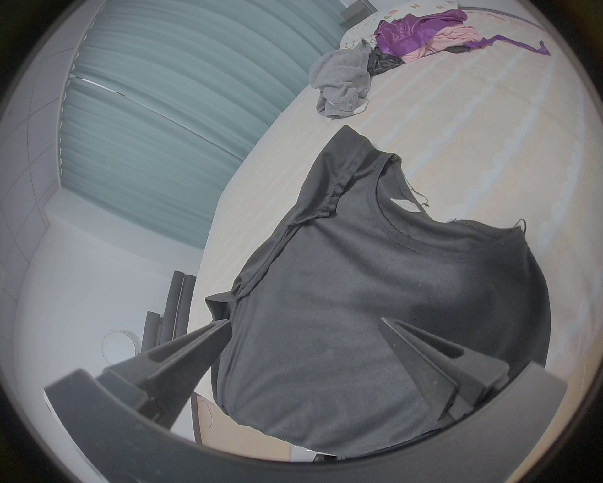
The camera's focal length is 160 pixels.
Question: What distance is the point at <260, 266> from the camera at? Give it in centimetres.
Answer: Approximately 31.1 centimetres

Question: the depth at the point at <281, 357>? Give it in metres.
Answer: Approximately 0.195 metres

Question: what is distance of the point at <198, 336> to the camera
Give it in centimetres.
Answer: Approximately 6.4 centimetres

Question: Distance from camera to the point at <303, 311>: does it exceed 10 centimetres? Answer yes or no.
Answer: Yes

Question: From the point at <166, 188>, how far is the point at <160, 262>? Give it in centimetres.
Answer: Approximately 103.3 centimetres

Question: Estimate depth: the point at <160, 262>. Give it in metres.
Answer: Approximately 1.796 metres

